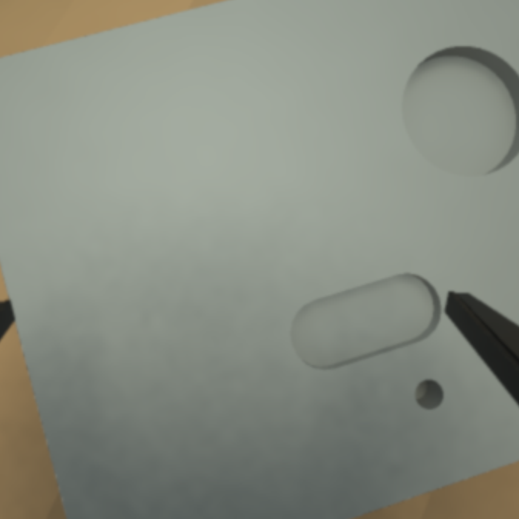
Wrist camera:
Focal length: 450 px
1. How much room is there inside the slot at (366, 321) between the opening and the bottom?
5 mm
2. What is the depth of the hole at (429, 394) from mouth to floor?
11 mm
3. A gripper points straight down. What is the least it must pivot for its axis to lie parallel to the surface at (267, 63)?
90 degrees
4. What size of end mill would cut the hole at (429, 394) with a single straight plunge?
10 mm
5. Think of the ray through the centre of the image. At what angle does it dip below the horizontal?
82 degrees
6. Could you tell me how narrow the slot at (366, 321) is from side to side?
23 mm
